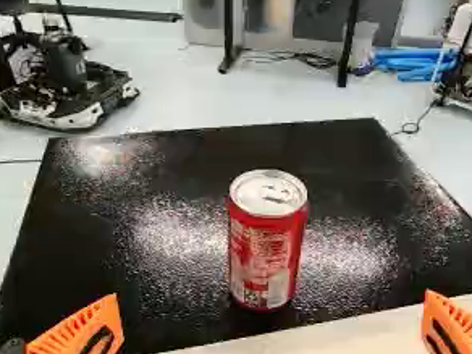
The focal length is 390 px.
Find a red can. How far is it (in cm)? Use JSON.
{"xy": [265, 251], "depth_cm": 26.9}
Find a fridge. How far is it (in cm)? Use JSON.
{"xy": [118, 210], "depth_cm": 40.0}
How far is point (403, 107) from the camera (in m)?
2.65
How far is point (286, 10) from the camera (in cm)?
303.6
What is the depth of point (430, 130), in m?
2.43
